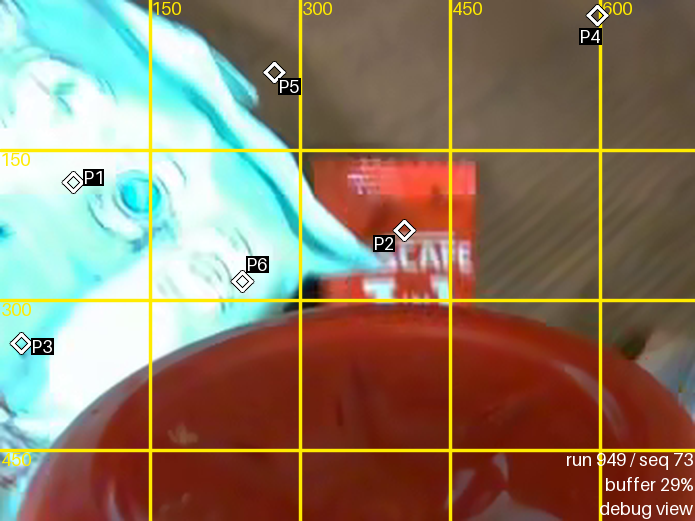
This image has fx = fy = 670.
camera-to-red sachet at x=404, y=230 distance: 12.6 cm
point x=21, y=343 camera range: 10.3 cm
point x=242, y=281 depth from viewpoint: 11.9 cm
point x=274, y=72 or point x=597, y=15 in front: point x=274, y=72
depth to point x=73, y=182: 10.7 cm
